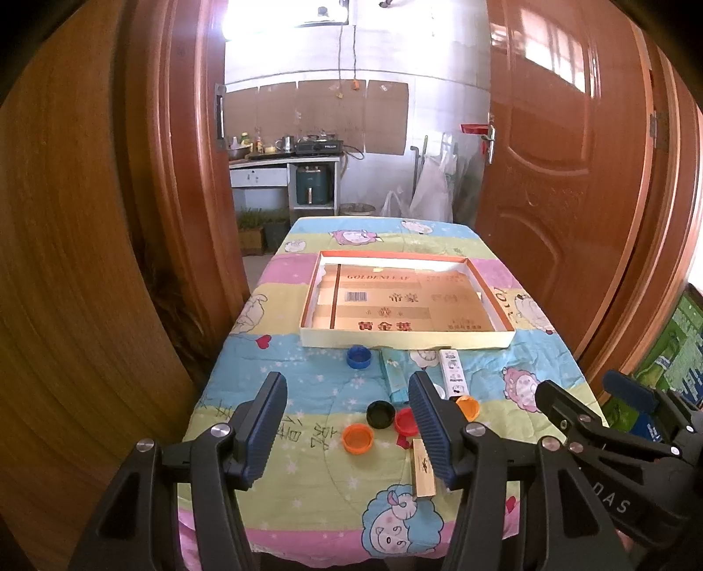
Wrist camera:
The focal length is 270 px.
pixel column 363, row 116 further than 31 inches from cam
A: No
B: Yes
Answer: B
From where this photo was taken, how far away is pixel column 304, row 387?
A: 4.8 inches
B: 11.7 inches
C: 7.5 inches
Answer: B
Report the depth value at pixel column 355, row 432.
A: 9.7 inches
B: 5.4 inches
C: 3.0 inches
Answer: A
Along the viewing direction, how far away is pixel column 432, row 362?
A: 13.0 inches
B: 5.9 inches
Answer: A
